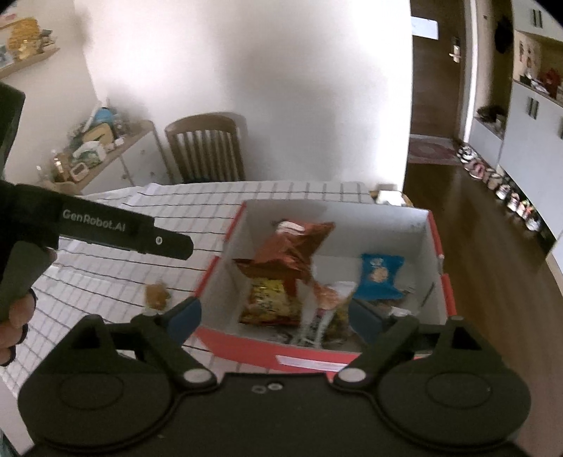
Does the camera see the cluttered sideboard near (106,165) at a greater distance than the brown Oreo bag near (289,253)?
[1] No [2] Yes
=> 2
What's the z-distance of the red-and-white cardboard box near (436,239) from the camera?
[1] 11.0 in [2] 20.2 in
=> 1
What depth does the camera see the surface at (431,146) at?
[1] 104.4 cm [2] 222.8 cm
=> 2
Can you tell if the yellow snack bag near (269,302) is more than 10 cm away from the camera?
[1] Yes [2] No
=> 1
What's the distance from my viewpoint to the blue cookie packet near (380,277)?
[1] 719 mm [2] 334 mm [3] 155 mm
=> 2
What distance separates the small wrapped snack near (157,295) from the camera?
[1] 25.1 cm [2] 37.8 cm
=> 2
